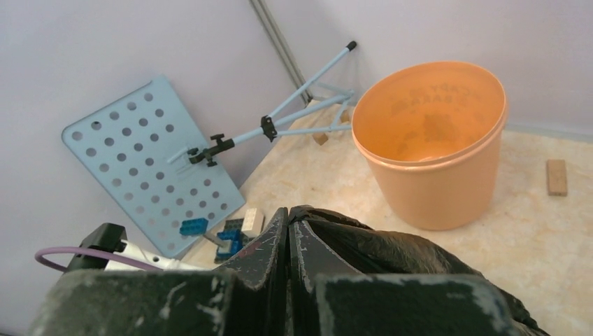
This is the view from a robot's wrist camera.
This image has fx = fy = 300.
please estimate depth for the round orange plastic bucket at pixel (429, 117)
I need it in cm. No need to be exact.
Around 64cm.
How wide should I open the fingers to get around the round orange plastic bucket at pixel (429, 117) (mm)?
Best guess: 229mm.
